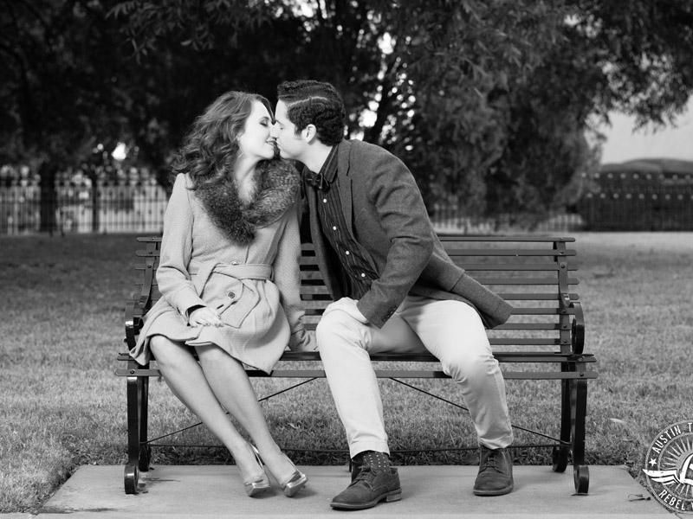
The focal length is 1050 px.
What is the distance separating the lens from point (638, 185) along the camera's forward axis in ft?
91.6

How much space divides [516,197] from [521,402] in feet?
45.2

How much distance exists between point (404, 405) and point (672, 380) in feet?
5.85

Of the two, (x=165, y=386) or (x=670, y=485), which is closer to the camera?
(x=670, y=485)

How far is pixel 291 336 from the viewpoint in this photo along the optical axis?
4.33 m

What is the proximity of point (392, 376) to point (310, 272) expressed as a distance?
1.17m

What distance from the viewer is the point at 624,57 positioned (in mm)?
16433

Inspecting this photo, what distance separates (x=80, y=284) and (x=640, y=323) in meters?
6.34

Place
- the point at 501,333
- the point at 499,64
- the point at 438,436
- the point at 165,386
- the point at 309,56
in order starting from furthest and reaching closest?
the point at 309,56 > the point at 499,64 > the point at 501,333 > the point at 165,386 > the point at 438,436

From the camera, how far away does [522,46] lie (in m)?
10.6

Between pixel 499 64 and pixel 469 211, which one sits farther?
pixel 469 211

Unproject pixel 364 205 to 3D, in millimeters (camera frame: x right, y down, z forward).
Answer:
(69, -210, 4066)

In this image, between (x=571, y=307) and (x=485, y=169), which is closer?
(x=571, y=307)

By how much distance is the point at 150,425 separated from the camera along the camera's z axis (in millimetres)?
5024

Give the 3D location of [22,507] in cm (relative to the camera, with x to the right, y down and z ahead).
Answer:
(-115, 88, 374)

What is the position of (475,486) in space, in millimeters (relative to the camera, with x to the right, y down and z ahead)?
(481, 850, 3918)

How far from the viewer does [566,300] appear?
4.48m

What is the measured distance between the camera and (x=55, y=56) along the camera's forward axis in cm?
1792

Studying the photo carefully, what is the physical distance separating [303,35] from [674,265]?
621 centimetres

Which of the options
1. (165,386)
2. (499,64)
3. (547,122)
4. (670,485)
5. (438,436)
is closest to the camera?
(670,485)

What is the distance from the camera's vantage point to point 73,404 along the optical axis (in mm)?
5449

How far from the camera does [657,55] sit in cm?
1637

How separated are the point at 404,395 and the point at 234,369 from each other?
6.73ft
